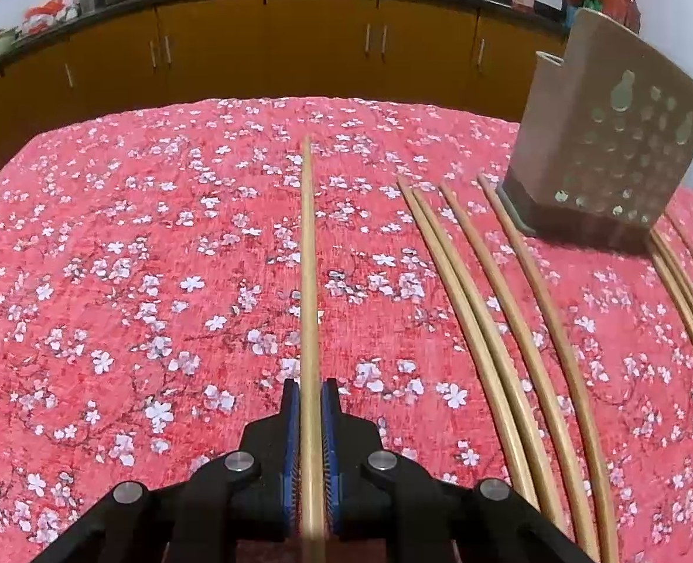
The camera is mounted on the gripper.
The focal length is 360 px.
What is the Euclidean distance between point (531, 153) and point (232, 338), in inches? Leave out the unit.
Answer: 8
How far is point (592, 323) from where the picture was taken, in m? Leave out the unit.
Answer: 0.16
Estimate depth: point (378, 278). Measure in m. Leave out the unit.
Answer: 0.17
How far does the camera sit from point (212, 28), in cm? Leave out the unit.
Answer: 95
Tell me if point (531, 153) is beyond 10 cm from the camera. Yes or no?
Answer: yes
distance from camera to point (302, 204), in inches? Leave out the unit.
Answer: 8
